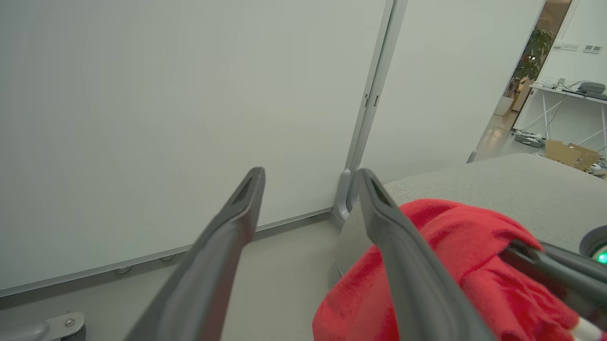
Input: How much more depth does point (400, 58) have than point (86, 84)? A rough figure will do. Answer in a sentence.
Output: Point (400, 58) is more remote from the camera than point (86, 84) by 0.35 metres.
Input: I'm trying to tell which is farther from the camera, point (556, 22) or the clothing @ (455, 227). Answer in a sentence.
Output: In this photo, of point (556, 22) and the clothing @ (455, 227), the more distant one is point (556, 22).
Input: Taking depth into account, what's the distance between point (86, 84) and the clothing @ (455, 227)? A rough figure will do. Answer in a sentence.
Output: The distance separating point (86, 84) and the clothing @ (455, 227) is roughly 0.52 metres.
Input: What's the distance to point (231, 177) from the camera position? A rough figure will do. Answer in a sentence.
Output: The distance between the lens and point (231, 177) is 0.59 metres.
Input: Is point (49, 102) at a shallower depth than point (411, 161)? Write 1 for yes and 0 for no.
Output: 1
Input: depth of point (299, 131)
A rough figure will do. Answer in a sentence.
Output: The distance from the camera to point (299, 131) comes out to 0.63 metres.
